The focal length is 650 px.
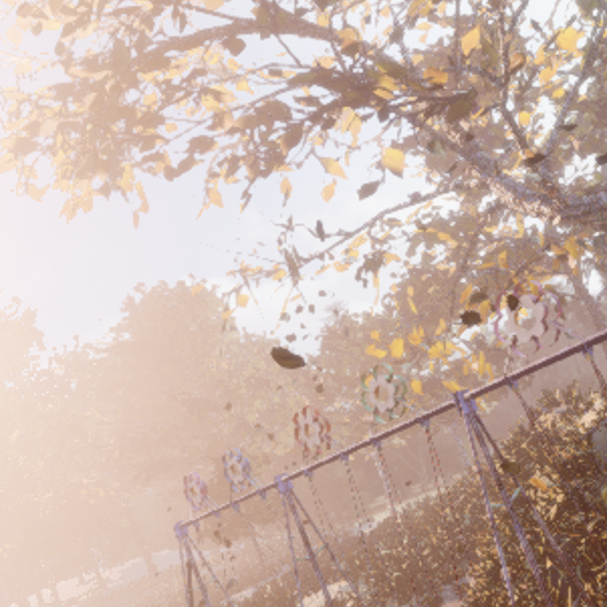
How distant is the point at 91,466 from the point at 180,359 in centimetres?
2190

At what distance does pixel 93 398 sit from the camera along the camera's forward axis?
77.4m

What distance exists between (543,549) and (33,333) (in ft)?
224

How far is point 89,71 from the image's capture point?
2474cm

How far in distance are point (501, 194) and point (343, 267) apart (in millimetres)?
9513

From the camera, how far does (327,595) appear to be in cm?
1445

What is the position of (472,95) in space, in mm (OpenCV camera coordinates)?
(3315, -3863, 13011)

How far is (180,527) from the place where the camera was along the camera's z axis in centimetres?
1936

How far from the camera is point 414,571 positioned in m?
25.7

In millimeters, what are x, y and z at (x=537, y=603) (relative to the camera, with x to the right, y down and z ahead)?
(5679, 7304, 14289)

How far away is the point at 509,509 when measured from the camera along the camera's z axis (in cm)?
1040

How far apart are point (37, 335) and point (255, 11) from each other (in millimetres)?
62477

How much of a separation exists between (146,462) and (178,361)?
32.9ft

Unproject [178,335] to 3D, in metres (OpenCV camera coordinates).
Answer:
(-10.99, 3.39, 59.10)

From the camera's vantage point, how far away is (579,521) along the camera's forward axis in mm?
15826

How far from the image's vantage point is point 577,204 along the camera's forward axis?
66.2 ft

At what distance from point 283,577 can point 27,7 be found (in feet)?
98.5

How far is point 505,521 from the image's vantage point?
18.9 metres
